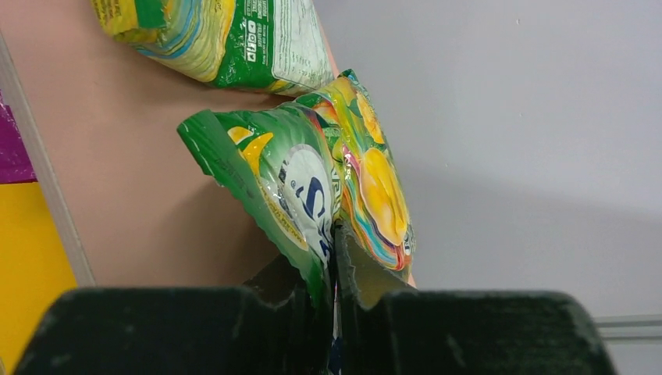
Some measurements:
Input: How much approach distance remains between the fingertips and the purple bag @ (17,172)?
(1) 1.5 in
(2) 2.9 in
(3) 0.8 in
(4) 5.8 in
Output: 3
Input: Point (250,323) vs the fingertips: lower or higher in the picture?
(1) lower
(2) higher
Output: 1
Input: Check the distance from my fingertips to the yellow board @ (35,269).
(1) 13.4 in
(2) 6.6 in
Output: 2
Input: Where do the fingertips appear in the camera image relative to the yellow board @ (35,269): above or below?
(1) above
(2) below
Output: 1
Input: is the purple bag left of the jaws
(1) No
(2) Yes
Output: 2
